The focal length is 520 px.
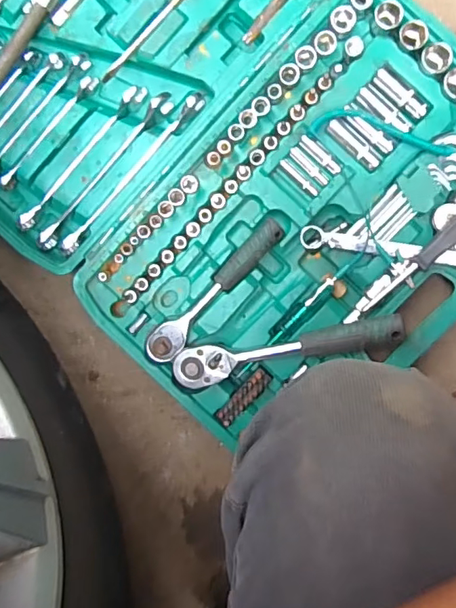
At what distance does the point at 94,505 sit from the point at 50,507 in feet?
0.157

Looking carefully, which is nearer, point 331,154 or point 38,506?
point 38,506

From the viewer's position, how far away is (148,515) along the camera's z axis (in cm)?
63.0

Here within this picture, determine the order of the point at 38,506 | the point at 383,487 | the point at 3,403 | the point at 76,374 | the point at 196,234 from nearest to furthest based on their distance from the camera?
the point at 383,487
the point at 38,506
the point at 3,403
the point at 196,234
the point at 76,374

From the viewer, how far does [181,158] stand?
540 mm

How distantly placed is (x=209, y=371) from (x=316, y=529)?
29.0cm

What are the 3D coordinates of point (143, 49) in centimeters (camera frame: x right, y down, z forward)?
(-8.8, -26.5, 54.0)

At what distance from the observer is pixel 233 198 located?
551mm

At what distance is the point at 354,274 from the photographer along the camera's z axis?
554 mm

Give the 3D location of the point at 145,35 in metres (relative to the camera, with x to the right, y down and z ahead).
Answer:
(-0.086, -0.279, 0.538)

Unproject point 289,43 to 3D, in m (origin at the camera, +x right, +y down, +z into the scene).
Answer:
(0.062, -0.262, 0.518)

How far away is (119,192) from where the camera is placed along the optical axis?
563mm

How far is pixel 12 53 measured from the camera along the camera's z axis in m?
0.545

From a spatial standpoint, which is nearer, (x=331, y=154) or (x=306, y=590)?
(x=306, y=590)

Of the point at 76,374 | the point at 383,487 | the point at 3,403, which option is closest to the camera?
the point at 383,487

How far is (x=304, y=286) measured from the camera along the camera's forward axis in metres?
0.561

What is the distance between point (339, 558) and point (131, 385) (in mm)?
387

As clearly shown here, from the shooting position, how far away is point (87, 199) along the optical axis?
56.9cm

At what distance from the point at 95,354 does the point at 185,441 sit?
147mm

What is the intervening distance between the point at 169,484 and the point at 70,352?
195mm

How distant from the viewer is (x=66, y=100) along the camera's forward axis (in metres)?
0.562

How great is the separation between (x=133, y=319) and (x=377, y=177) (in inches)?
11.75
